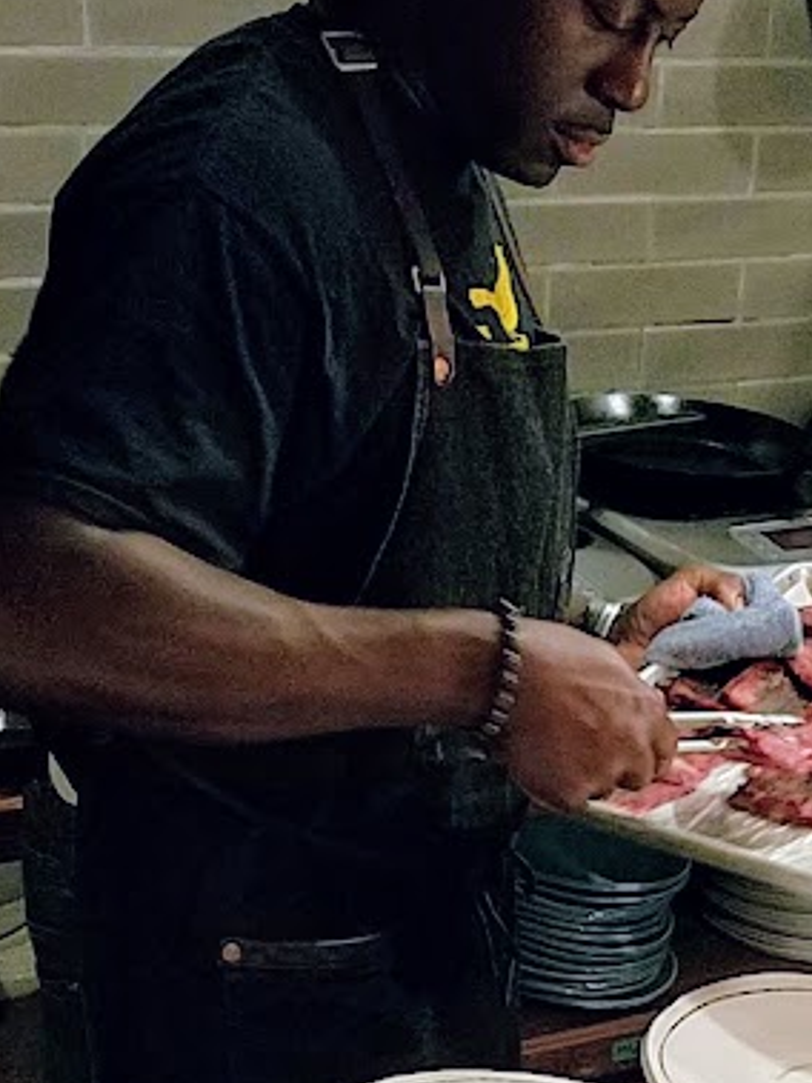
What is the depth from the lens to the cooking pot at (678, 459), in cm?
338.5
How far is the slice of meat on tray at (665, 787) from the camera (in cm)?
212.8
